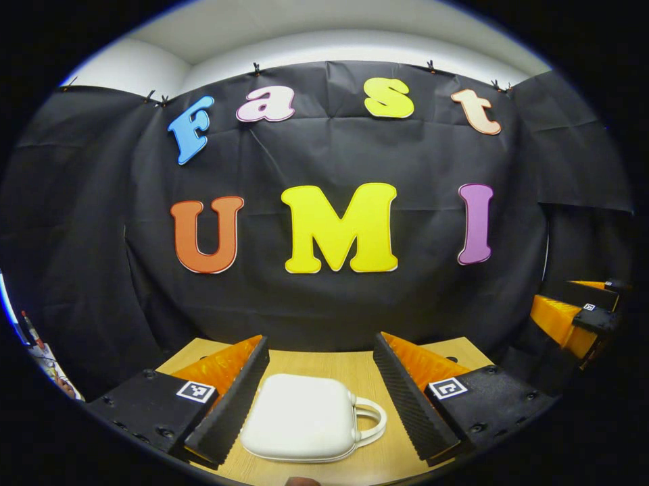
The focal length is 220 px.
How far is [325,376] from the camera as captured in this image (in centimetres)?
51.1

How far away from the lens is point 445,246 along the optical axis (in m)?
0.578

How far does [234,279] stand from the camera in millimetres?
640

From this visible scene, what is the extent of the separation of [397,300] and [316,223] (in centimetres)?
35.9

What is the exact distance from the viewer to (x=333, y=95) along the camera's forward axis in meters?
0.581

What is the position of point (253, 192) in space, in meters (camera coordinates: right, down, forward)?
(-0.225, -0.183, 0.632)

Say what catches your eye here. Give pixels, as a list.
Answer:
- white suitcase (303, 427)
- wooden table (393, 459)

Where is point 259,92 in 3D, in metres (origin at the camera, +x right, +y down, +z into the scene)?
(-0.245, -0.652, 0.593)

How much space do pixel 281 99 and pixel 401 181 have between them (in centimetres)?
53.4

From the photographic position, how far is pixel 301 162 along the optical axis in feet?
1.996

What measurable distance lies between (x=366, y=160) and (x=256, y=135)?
37.9cm

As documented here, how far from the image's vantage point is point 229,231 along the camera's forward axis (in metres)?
0.638

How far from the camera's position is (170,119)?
0.618 metres

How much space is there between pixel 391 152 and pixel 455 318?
66.0cm

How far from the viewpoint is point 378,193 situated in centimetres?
59.4
